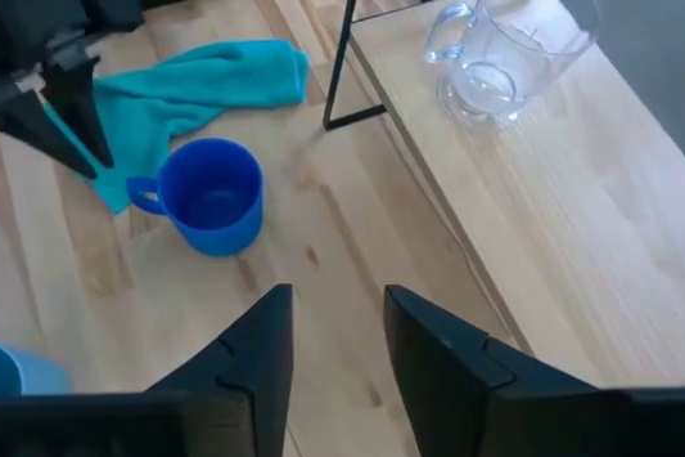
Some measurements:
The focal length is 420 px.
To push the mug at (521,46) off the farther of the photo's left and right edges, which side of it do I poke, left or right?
right
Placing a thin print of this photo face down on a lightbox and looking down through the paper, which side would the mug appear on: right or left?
left
